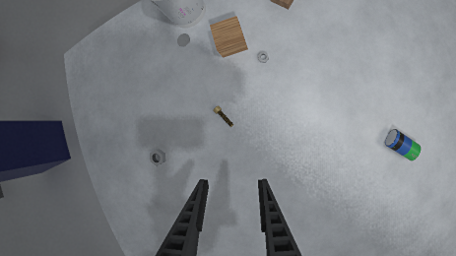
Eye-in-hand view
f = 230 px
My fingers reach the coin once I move 101 mm to the left, 60 mm up and 288 mm forward.
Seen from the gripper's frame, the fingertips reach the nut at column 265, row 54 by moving 42 mm to the right, 36 mm up and 250 mm forward.
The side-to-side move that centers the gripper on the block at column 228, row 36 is 15 mm to the left.
